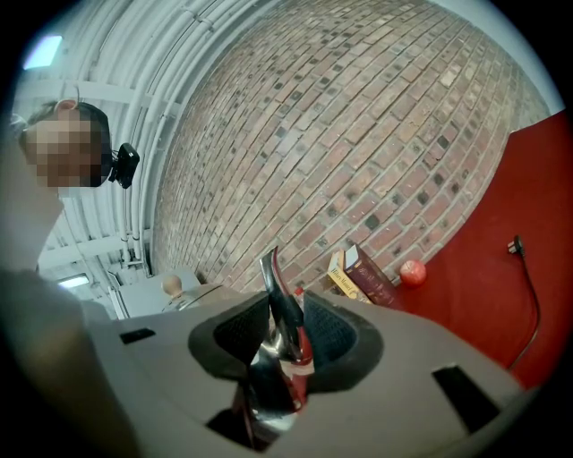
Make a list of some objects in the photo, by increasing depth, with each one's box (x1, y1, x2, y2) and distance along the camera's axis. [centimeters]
1. dark red book: [344, 245, 401, 309], 26.9 cm
2. yellow book: [328, 250, 372, 303], 29.2 cm

